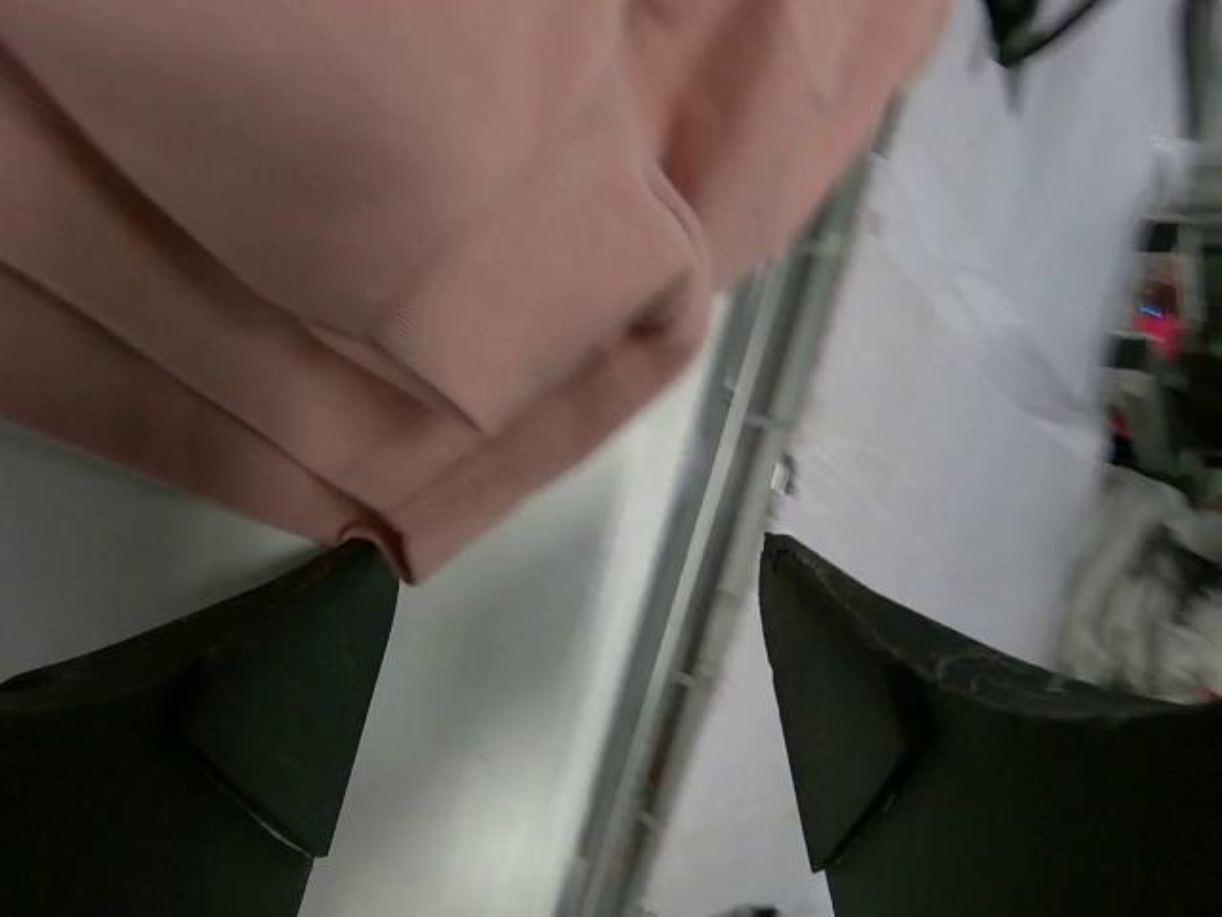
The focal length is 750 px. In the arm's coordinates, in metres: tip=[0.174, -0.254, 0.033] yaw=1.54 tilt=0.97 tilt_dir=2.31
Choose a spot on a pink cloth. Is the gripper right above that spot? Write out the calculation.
Pink cloth: pixel (350, 266)
Going straight down, the gripper lands at: (482, 516)
Error right in the image ≈ -0.047 m
Error up in the image ≈ 0.056 m
Image right, in the arm's axes = (cos(yaw), sin(yaw)) = (cos(1.54), sin(1.54)) = (0.031, 1.000)
Image up, in the arm's axes = (-sin(yaw), cos(yaw)) = (-1.000, 0.031)
Move = error right × image right + error up × image up = -0.047 × (0.031, 1.000) + 0.056 × (-1.000, 0.031) = (-0.057, -0.045) m
New position = tip + move = (0.174, -0.254) + (-0.057, -0.045) = (0.117, -0.299) m
Length of the move = √((-0.057)² + (-0.045)²) = 0.073 m
Lined up (within 0.02 m)? 0.073 ≥ 0.02, so no
